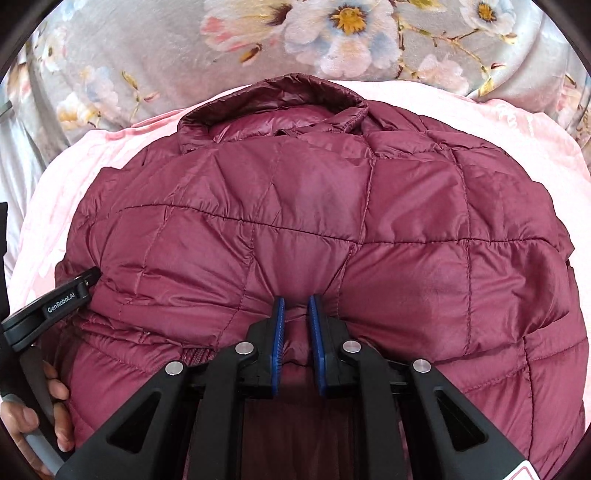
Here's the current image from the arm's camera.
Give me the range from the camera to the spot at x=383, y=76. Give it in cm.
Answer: approximately 34 cm
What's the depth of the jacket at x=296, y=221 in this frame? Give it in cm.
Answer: approximately 13 cm
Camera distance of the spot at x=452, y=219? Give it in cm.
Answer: approximately 11 cm
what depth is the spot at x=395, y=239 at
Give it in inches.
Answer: approximately 5 in
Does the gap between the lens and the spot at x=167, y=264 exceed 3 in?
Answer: yes
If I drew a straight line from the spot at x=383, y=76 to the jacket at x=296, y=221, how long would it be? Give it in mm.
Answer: approximately 434 mm
